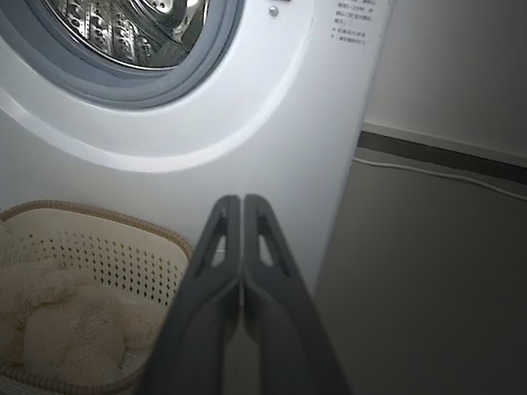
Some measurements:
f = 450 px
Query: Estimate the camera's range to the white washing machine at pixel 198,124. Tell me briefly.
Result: Approximately 496 mm.
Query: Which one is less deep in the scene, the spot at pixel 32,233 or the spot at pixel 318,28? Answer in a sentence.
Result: That's the spot at pixel 318,28.
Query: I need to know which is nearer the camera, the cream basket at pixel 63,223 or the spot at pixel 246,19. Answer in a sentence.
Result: The spot at pixel 246,19 is closest.
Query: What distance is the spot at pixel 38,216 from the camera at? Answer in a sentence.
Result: I'd say 613 mm.
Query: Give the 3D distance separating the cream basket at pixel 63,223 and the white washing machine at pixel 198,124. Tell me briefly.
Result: 280 mm or so.
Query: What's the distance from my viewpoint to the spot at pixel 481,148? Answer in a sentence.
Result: The spot at pixel 481,148 sits about 959 mm away.
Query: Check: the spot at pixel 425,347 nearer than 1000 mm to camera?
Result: yes
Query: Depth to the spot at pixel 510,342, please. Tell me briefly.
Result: 704 mm.
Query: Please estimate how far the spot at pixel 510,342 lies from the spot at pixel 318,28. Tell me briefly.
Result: ~593 mm
